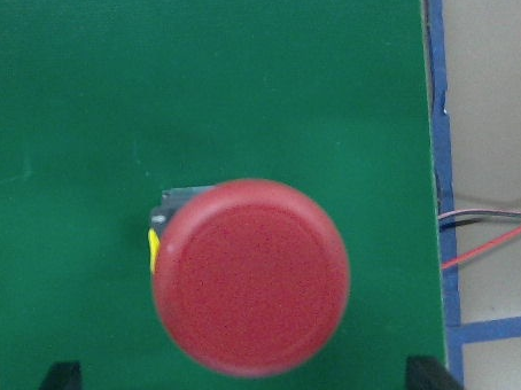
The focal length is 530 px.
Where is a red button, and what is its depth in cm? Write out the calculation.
Position in the image: (250, 279)
Edge pixels: (231, 374), (273, 183)
Size in the image = sqrt((273 - 231)**2 + (374 - 183)**2) = 196 px
Real size ~ 4.9 cm
Distance = focal length * real size / size in the image = 530 * 4.9 / 196 = 13.2 cm
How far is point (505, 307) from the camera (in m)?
0.253
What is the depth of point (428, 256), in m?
0.176
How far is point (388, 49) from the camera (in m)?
0.171
